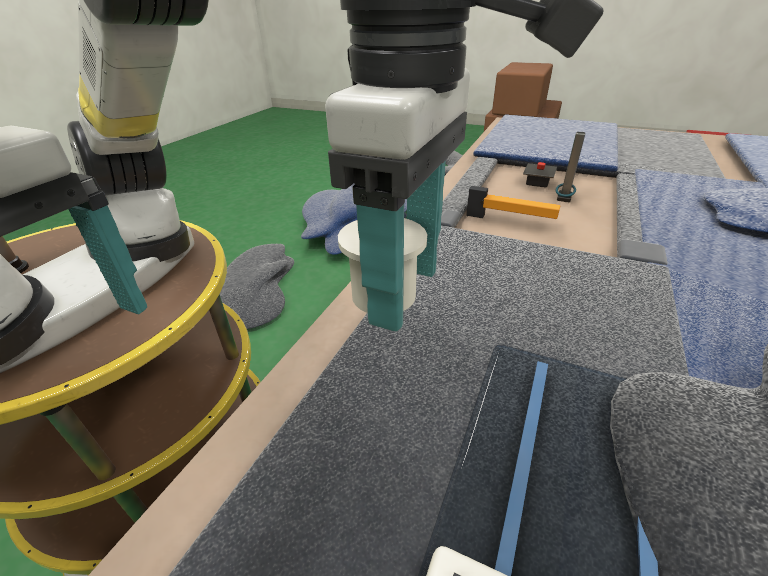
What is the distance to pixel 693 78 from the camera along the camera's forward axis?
3831 mm

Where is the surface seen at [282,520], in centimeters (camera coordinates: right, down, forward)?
(-12.0, 27.5, 47.8)

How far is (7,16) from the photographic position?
3.08 metres

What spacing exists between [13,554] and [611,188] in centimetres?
215.1

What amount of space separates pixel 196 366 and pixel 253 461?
0.38 meters

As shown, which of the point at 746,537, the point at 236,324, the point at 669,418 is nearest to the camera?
the point at 746,537

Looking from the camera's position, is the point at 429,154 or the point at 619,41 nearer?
the point at 429,154

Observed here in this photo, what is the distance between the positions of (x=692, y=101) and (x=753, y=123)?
571 mm

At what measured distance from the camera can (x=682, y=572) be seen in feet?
1.32

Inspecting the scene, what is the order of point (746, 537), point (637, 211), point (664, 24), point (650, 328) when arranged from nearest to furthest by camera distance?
point (746, 537) → point (650, 328) → point (637, 211) → point (664, 24)

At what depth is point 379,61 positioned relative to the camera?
20.1 centimetres

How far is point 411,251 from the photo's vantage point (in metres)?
0.28

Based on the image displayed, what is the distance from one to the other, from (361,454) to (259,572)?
0.562ft

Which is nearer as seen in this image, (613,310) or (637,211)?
(613,310)

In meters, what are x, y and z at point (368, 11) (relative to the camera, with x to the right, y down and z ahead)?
(-0.007, -0.131, 0.191)

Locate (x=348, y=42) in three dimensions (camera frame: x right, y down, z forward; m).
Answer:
(-0.437, -3.021, 4.977)

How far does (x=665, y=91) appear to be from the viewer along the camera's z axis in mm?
3969

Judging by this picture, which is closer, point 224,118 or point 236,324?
point 236,324

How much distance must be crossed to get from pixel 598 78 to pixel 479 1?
4.91 m

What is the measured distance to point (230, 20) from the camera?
4914 millimetres

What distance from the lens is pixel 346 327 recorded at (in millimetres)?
802

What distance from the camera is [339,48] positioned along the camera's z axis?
506.3 cm

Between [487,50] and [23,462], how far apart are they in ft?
16.46
